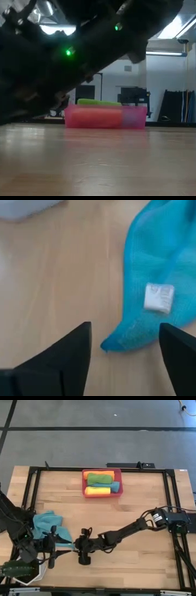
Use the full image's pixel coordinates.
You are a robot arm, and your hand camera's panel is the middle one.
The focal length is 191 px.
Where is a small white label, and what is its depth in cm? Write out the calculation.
Position in the image: (158, 297)
Edges: (144, 297), (173, 300)
Apparent size = √((173 - 144)² + (300 - 297)²) = 29 px
Real size ≈ 1.7 cm
Distance = focal length × real size / apparent size = 191 × 1.7 / 29 = 11.2 cm
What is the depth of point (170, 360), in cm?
8.9
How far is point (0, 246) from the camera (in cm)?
18.1
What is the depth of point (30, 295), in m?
0.148
